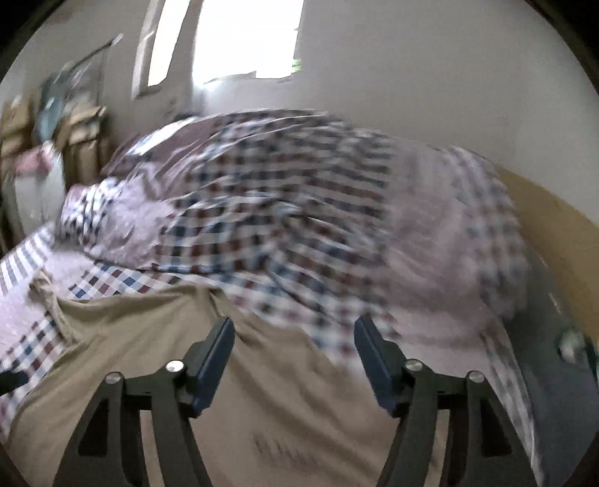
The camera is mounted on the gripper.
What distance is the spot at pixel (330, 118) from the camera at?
The spot at pixel (330, 118) sits about 63.9 centimetres away.

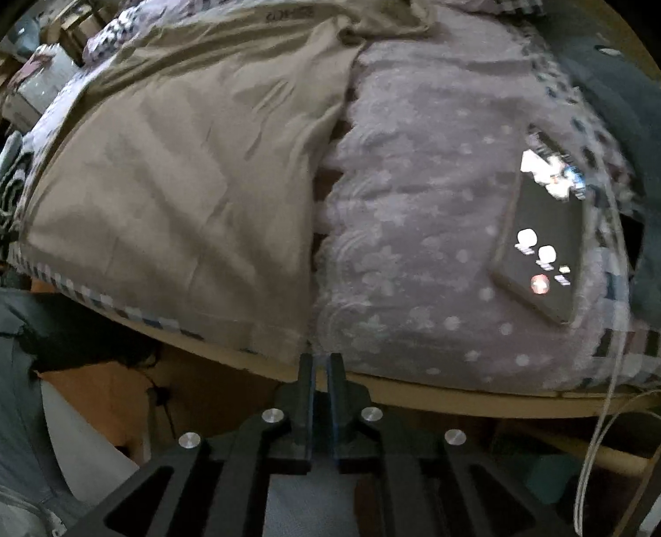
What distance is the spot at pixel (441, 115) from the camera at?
The spot at pixel (441, 115) sits about 17.8 centimetres away.

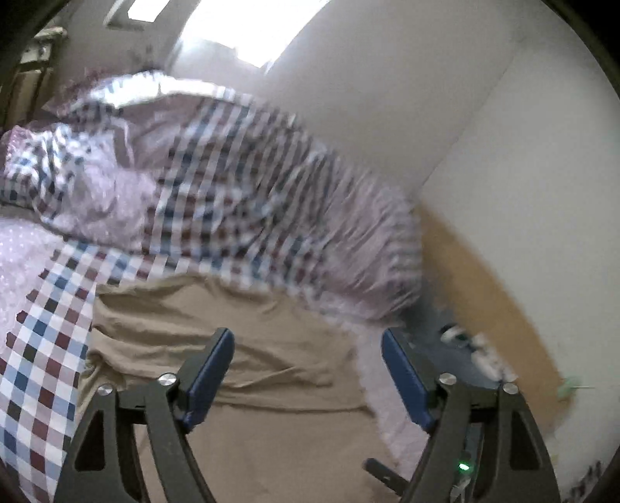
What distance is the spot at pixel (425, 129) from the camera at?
The spot at pixel (425, 129) sits about 106.5 centimetres away.

